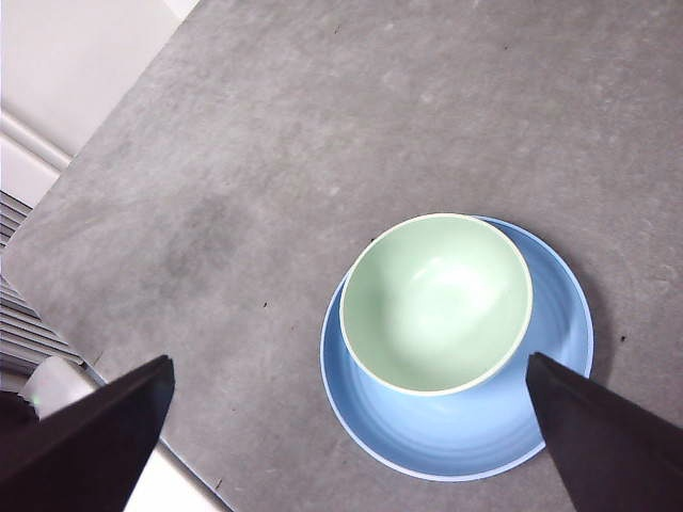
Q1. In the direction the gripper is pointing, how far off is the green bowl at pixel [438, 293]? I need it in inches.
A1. around 10.0 in

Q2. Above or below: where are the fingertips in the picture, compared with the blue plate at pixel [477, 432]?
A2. above

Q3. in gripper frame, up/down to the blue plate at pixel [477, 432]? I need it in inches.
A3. down 6.4 in

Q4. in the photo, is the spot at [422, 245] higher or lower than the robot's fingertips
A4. higher

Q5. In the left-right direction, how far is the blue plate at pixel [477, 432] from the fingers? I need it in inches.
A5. right 3.4 in

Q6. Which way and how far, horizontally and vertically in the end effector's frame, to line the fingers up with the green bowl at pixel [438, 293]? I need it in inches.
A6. right 2.8 in, then down 4.0 in

